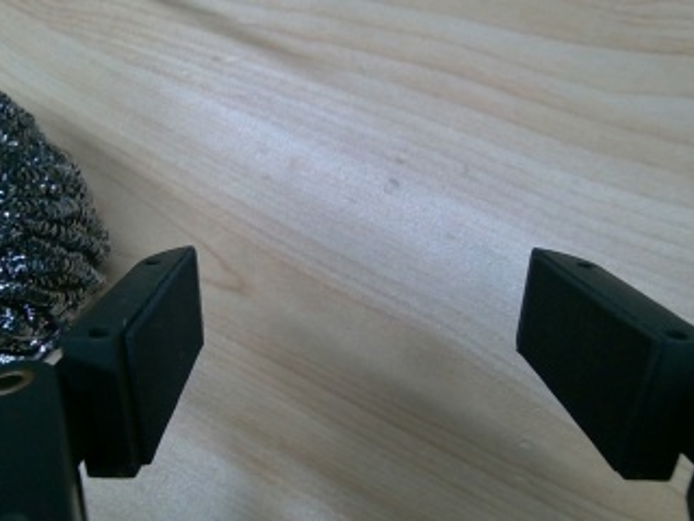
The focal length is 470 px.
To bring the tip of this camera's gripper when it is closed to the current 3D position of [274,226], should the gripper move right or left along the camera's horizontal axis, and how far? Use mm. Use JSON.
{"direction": "left", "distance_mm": 24}

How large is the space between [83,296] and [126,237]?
3.0 centimetres

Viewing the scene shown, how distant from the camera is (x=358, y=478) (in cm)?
12.1

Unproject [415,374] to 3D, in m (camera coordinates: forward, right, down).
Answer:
(0.128, 0.018, 0.031)

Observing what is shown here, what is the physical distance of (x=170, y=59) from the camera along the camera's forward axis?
0.149m

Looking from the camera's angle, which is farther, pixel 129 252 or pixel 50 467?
pixel 129 252

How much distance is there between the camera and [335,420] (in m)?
0.124

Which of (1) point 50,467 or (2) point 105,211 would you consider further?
(2) point 105,211

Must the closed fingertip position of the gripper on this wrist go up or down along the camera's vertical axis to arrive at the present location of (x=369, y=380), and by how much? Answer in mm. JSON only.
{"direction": "down", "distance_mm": 26}

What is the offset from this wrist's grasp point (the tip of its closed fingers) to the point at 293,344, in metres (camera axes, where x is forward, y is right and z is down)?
(0.016, -0.017, 0.016)

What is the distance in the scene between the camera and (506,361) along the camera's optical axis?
13.0 cm

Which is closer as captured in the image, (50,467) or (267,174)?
(50,467)

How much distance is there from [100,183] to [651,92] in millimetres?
174

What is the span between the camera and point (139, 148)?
14.1 centimetres

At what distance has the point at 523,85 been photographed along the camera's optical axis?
15.3 centimetres

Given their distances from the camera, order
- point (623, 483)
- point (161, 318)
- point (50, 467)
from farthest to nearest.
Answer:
point (623, 483), point (161, 318), point (50, 467)

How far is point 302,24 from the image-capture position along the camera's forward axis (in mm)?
155

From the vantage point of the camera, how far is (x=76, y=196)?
0.356ft

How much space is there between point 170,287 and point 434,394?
0.255ft

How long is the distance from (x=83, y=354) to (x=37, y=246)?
47 millimetres

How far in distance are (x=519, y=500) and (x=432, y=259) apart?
6.6 centimetres

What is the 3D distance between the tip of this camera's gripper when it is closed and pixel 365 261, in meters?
0.023

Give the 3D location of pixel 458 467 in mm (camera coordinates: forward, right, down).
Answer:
(123, 29, 53)

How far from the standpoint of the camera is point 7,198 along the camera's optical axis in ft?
0.302

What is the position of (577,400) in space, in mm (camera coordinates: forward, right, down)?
(83, 40, 24)

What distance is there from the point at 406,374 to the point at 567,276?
5.5 cm

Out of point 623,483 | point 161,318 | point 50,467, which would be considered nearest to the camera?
point 50,467
